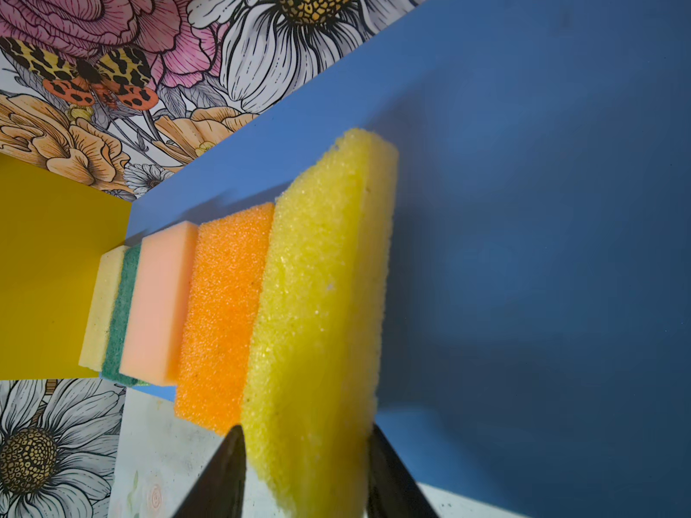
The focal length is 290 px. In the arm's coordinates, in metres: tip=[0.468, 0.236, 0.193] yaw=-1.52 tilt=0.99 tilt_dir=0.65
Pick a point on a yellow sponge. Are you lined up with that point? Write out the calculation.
Yellow sponge: pixel (309, 407)
Where the gripper would land if it went straight down: (299, 440)
Error right in the picture ≈ 0.011 m
Error up in the picture ≈ 0.010 m
Picture right, in the arm's axes = (cos(yaw), sin(yaw)) = (cos(-1.52), sin(-1.52)) = (0.051, -0.999)
Picture up, in the arm's axes = (-sin(yaw), cos(yaw)) = (0.999, 0.051)
Move = error right * picture right + error up * picture up = 0.011 * (0.051, -0.999) + 0.010 * (0.999, 0.051) = (0.011, -0.010) m
New position = tip + move = (0.468, 0.236) + (0.011, -0.010) = (0.479, 0.226) m
Distance to move = sqrt(0.011^2 + (-0.010)^2) = 0.015 m
Lined up (within 0.02 m)? 0.015 < 0.02, so yes
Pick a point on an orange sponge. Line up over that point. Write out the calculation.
Orange sponge: pixel (231, 245)
Where the gripper would land if it went straight down: (299, 440)
Error right in the picture ≈ -0.070 m
Error up in the picture ≈ 0.088 m
Picture right, in the arm's axes = (cos(yaw), sin(yaw)) = (cos(-1.52), sin(-1.52)) = (0.051, -0.999)
Picture up, in the arm's axes = (-sin(yaw), cos(yaw)) = (0.999, 0.051)
Move = error right * picture right + error up * picture up = -0.070 * (0.051, -0.999) + 0.088 * (0.999, 0.051) = (0.084, 0.074) m
New position = tip + move = (0.468, 0.236) + (0.084, 0.074) = (0.552, 0.310) m
Distance to move = sqrt(0.084^2 + 0.074^2) = 0.112 m
Lined up to begin with (within 0.02 m)? 0.112 >= 0.02, so no
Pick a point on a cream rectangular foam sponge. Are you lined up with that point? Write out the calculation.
Cream rectangular foam sponge: pixel (168, 247)
Where the gripper would land if it went straight down: (299, 440)
Error right in the picture ≈ -0.130 m
Error up in the picture ≈ 0.100 m
Picture right, in the arm's axes = (cos(yaw), sin(yaw)) = (cos(-1.52), sin(-1.52)) = (0.051, -0.999)
Picture up, in the arm's axes = (-sin(yaw), cos(yaw)) = (0.999, 0.051)
Move = error right * picture right + error up * picture up = -0.130 * (0.051, -0.999) + 0.100 * (0.999, 0.051) = (0.093, 0.135) m
New position = tip + move = (0.468, 0.236) + (0.093, 0.135) = (0.561, 0.371) m
Distance to move = sqrt(0.093^2 + 0.135^2) = 0.164 m
Lined up (within 0.02 m)? 0.164 >= 0.02, so no
